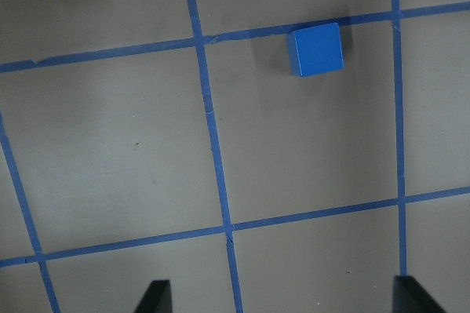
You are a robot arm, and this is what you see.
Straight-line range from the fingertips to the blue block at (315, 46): 11.7 in.
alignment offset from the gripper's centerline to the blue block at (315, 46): Right: 2.1 in and up: 5.9 in.
